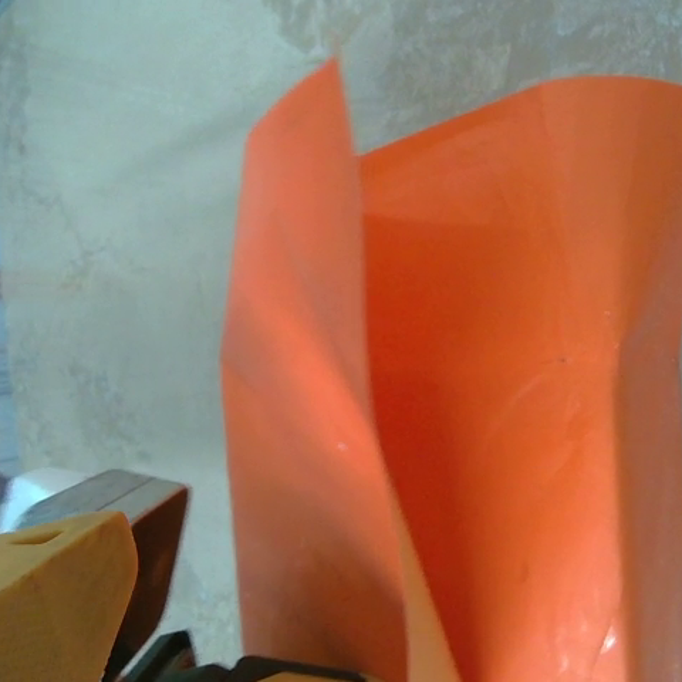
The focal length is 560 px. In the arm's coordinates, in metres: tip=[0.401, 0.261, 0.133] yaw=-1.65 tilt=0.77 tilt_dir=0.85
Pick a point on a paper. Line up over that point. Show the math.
Paper: at (455, 304)
Where the gripper would land: (551, 472)
Error right in the image ≈ -0.028 m
Error up in the image ≈ 0.041 m
Image right, in the arm's axes = (cos(yaw), sin(yaw)) = (cos(-1.65), sin(-1.65)) = (-0.079, -0.997)
Image up, in the arm's axes = (-sin(yaw), cos(yaw)) = (0.997, -0.079)
Move = error right × image right + error up × image up = -0.028 × (-0.079, -0.997) + 0.041 × (0.997, -0.079) = (0.043, 0.025) m
New position = tip + move = (0.401, 0.261) + (0.043, 0.025) = (0.444, 0.286) m
Length of the move = √(0.043² + 0.025²) = 0.050 m
Lined up before the move (within 0.02 m)? 0.050 ≥ 0.02, so no
